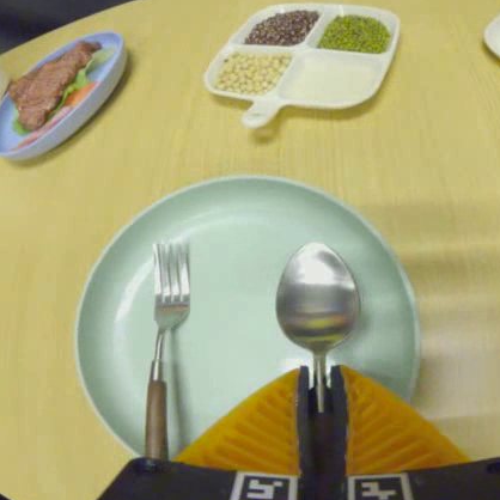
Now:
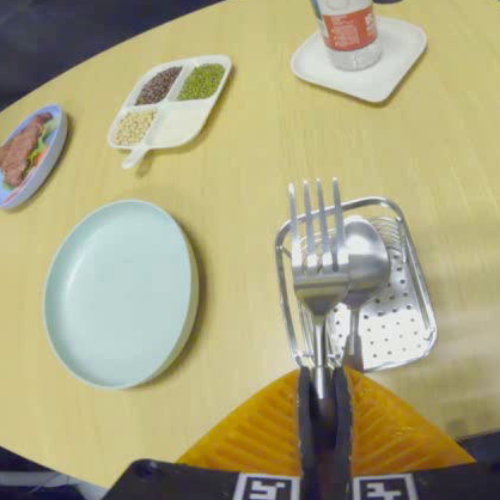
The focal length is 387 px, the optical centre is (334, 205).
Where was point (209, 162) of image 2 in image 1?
[385, 139]
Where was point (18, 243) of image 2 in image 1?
[28, 207]
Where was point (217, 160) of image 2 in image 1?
[404, 141]
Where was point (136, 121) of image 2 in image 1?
[254, 64]
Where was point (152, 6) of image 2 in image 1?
out of view
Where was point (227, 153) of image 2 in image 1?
[419, 134]
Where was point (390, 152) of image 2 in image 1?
out of view
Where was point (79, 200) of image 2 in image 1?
[143, 164]
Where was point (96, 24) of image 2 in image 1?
out of view
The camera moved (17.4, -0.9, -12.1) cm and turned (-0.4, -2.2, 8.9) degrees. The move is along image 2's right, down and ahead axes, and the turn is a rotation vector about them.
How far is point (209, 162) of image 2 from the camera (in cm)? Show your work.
In image 1: (385, 139)
Lens distortion: too large to triangulate
Depth ≈ 39.1 cm
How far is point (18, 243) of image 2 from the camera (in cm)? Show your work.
In image 1: (28, 207)
Lens distortion: too large to triangulate
Depth ≈ 40.1 cm
